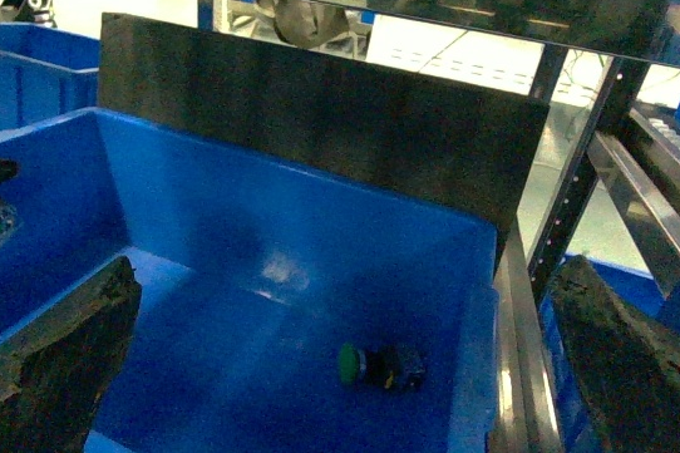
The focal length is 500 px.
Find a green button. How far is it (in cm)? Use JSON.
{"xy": [374, 365], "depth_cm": 47.1}
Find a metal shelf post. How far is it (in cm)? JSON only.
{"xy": [581, 191], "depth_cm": 85.9}
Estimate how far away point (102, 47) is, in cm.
58.5
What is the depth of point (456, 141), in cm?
47.0
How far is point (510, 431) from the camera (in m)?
0.429
